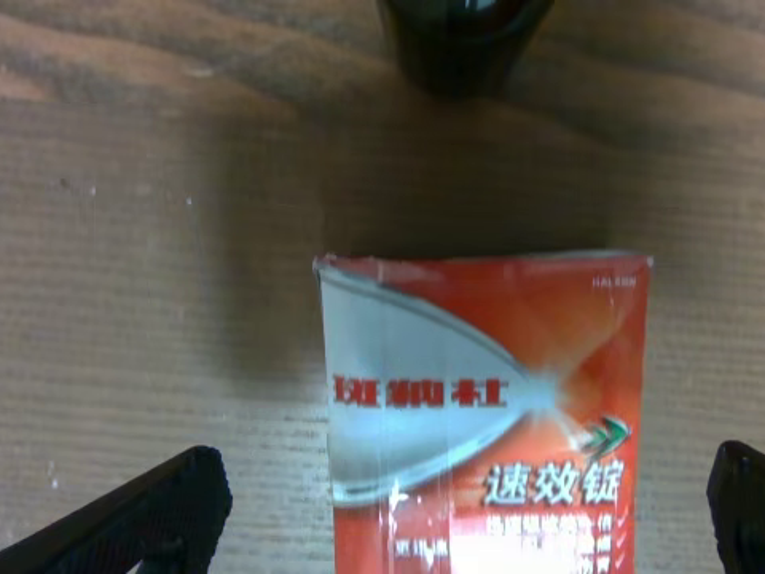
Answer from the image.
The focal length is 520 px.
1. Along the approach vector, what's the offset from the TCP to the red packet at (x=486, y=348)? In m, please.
0.017 metres ahead.
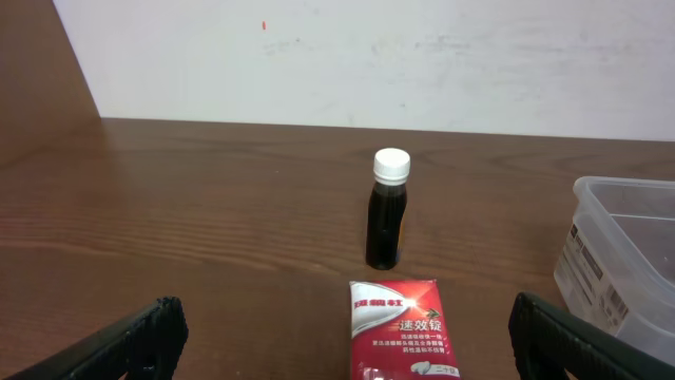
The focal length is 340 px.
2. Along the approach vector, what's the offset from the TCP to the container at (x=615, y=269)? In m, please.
0.111 metres ahead.
